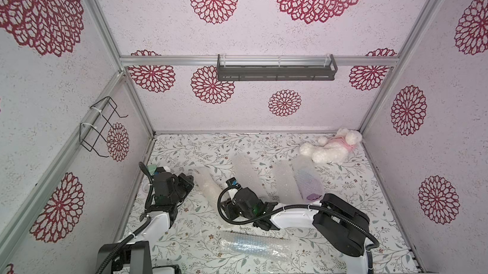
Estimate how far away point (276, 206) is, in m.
0.680
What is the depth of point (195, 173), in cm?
100.5
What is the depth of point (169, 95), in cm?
109.5
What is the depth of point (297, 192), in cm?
91.8
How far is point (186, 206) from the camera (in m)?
0.960
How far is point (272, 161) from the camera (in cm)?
111.3
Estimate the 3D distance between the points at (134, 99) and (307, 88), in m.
0.844
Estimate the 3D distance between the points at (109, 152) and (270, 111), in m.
0.773
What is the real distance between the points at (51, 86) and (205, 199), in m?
0.634
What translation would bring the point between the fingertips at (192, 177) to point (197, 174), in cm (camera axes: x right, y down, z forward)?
0.0, -0.1, 9.4
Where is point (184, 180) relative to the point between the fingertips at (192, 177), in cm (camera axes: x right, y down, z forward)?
-0.1, -0.1, -11.2
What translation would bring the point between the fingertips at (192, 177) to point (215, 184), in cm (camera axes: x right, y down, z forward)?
8.5, 3.8, 7.0
